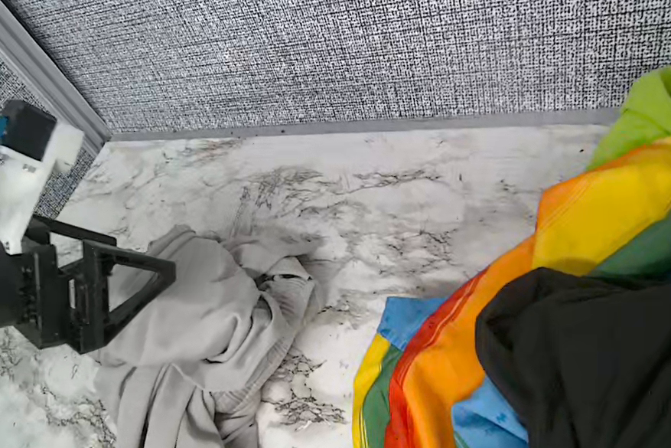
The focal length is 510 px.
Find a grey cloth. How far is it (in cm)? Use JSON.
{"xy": [192, 360], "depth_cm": 43.5}
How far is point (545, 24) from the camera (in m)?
0.497
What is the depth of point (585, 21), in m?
0.481
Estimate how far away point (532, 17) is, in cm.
49.7
